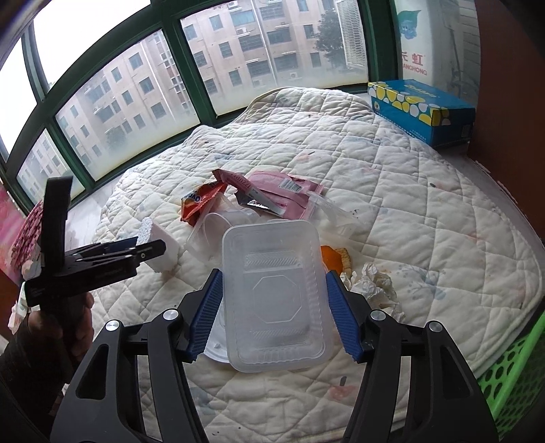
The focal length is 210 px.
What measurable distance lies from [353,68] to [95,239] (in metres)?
0.932

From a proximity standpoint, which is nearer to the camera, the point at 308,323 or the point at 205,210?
the point at 308,323

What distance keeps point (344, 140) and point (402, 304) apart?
1.004 feet

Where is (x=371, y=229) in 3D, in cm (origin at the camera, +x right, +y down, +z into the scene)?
(11.2, 1.1, 22.5)

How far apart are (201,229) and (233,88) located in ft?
1.786

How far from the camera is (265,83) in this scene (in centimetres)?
57.0

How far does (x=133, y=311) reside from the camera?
224 millimetres

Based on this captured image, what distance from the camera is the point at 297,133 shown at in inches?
16.74

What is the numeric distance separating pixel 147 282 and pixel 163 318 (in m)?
0.237

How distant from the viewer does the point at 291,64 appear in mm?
532

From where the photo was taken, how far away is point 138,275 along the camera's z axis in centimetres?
26.7

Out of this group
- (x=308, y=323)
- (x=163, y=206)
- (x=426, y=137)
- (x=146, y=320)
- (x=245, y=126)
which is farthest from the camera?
(x=245, y=126)

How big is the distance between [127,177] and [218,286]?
2.119 ft

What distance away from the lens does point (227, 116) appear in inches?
24.02

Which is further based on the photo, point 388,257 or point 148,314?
point 148,314

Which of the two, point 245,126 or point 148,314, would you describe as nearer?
point 148,314

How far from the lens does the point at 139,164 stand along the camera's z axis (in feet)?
1.952

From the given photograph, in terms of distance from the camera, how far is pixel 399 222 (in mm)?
219

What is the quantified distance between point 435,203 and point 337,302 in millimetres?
230

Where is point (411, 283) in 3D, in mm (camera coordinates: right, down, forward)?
(136, 63, 169)

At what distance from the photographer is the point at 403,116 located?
32.6cm

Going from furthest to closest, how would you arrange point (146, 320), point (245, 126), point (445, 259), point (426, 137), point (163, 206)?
point (245, 126) → point (163, 206) → point (426, 137) → point (146, 320) → point (445, 259)

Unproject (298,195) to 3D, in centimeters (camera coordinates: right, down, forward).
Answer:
(3.2, -3.2, 27.0)
